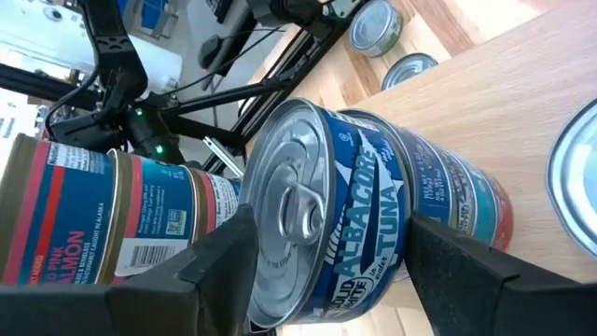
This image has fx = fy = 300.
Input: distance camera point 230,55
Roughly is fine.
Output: around 889 mm
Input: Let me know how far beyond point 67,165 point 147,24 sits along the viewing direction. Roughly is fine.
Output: around 5223 mm
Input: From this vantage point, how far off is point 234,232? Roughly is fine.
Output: around 85 mm
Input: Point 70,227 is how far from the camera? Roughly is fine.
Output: around 132 mm
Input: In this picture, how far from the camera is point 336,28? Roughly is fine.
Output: around 576 mm
